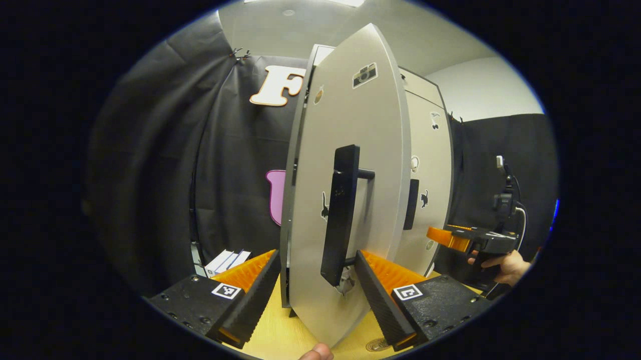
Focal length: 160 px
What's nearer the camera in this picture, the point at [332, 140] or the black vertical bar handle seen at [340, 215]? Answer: The black vertical bar handle seen at [340, 215].
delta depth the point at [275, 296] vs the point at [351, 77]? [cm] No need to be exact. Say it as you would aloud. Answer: Thirty centimetres.
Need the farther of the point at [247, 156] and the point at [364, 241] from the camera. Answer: The point at [247, 156].
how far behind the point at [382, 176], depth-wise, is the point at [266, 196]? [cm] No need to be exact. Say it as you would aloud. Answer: Fifty-two centimetres.
